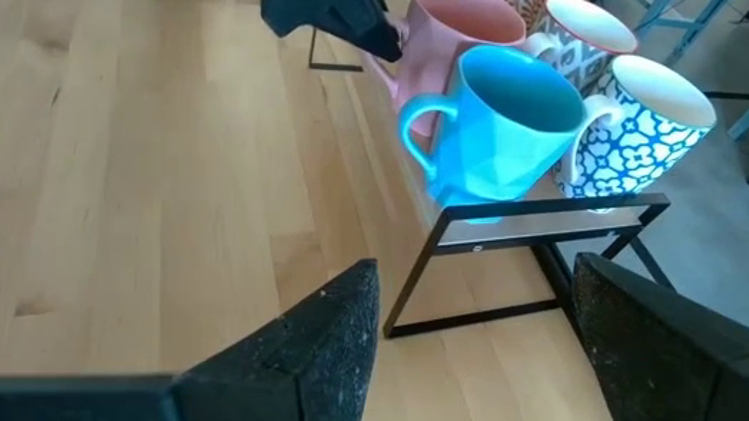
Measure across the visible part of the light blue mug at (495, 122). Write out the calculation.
Physical size ≈ 11.5 cm
Edges: (428, 181), (554, 71)
Apparent size = √((554 - 428)² + (181 - 71)²) = 167 px
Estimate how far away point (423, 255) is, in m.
0.331
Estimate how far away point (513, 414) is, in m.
0.411
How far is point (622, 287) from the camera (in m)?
0.084
